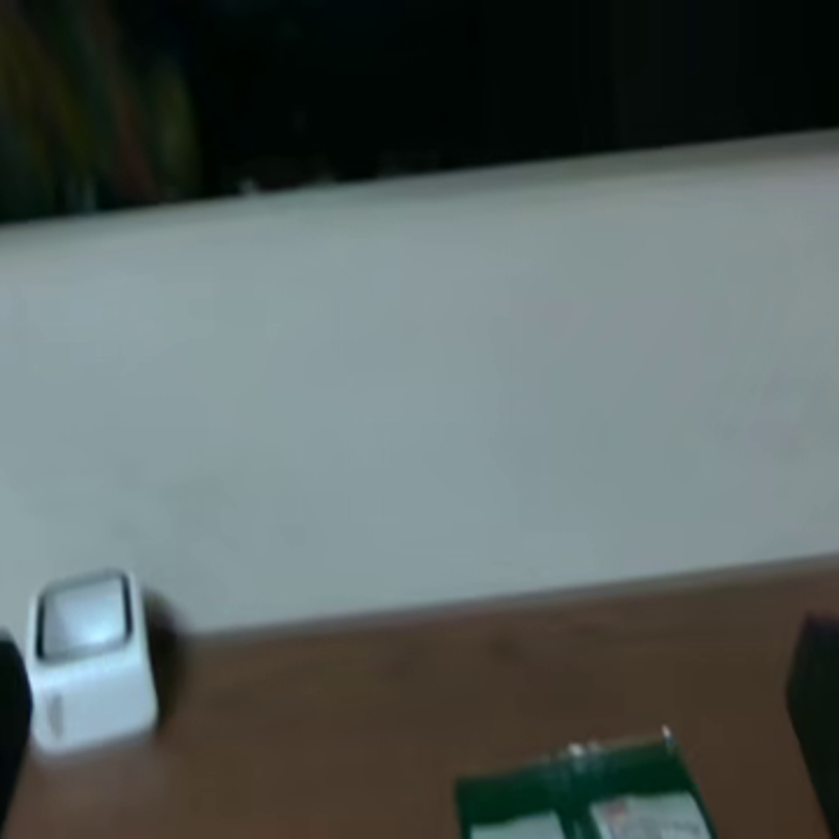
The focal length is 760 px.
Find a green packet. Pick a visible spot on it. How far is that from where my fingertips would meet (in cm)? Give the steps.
Where the fingertips would meet: at (392, 693), depth ≈ 9.5 cm
Green packet: at (600, 793), depth ≈ 44.1 cm
Ahead = object depth - fingertip depth = 44.1 - 9.5 = 34.6 cm
Right of the fingertips ≈ 12.1 cm
Down from the fingertips ≈ 18.7 cm
Total distance = √(ahead² + right² + down²) = √(34.6² + 12.1² + 18.7²) = 41.1 cm
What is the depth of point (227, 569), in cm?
67.6
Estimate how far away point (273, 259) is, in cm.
60.2
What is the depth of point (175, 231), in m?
0.59
